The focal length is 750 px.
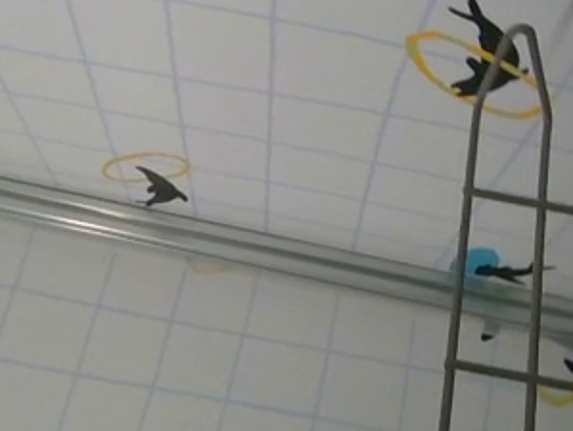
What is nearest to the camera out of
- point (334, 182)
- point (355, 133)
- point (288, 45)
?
point (288, 45)

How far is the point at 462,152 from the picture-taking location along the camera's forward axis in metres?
0.563

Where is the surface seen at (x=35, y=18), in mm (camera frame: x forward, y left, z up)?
(522, 177, 139)

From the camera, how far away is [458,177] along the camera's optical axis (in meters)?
0.596

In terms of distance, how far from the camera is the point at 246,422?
0.726 meters

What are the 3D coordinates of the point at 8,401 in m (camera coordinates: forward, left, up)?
(0.720, 0.272, -0.182)

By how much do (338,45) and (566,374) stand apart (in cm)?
46.0

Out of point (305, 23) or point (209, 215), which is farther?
point (209, 215)

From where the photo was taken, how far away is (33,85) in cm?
60.5

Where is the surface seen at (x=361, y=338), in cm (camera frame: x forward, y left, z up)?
(76.2, -7.5, -12.4)

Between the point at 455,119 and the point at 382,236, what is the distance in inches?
8.40

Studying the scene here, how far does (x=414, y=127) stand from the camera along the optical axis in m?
0.547

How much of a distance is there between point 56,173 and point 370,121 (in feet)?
1.154

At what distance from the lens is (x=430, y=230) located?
0.690 m

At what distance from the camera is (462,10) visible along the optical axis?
0.431 metres

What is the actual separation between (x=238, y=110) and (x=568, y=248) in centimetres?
31.5

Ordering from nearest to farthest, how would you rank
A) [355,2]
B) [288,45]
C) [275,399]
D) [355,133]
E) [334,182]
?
[355,2] → [288,45] → [355,133] → [334,182] → [275,399]

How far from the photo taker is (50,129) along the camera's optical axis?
66.4 cm

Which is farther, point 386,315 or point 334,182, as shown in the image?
point 386,315

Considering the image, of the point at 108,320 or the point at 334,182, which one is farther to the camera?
the point at 108,320

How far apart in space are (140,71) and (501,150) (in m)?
0.270

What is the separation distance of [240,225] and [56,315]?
8.22 inches

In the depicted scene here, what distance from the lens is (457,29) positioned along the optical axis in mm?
446
